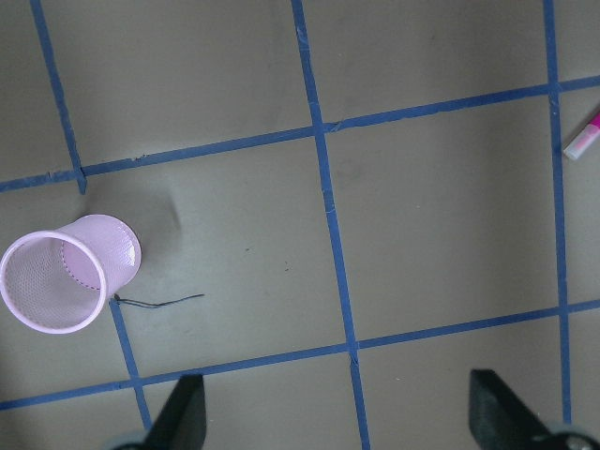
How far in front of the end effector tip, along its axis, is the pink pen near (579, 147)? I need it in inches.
Only counting the approach direction, the pink pen near (579, 147) is forward of the fingertip plane by 11.5 in.
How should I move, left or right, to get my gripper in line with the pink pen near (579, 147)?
From the hand's current position, the pink pen near (579, 147) is to the right.
